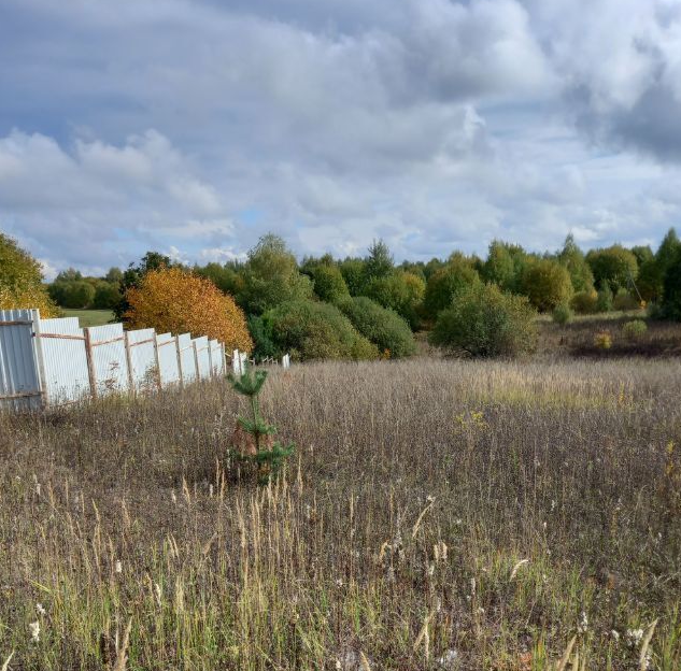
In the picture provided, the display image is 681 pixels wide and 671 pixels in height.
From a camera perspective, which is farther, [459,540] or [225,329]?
[225,329]

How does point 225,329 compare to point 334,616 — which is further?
point 225,329

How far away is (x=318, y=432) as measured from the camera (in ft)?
23.5

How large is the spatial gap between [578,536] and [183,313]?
17318 millimetres

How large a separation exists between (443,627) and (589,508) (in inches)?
99.8

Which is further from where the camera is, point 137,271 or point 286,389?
point 137,271

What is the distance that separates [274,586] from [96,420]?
5.77 meters

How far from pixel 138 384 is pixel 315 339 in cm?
1309

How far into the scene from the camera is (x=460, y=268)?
131 feet

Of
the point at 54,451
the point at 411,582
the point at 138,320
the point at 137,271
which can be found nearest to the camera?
the point at 411,582

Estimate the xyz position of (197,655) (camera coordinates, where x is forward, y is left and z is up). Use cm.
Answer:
(271, 65, -146)

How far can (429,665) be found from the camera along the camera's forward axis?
2758mm

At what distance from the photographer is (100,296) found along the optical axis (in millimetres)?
66487

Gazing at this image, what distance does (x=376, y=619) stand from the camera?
3.09m

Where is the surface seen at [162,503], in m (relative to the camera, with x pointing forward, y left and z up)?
(5.08, 1.52, -1.45)

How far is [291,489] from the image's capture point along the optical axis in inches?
214

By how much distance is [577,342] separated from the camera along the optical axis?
92.7ft

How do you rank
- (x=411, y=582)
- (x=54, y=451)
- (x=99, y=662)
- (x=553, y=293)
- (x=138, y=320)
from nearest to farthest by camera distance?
(x=99, y=662)
(x=411, y=582)
(x=54, y=451)
(x=138, y=320)
(x=553, y=293)

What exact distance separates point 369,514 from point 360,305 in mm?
25294

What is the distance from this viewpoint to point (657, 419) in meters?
7.76

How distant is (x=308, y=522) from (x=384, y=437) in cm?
259

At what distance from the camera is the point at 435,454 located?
6.46 m

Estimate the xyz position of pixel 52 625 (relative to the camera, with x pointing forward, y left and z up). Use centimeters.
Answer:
(317, 155, -156)
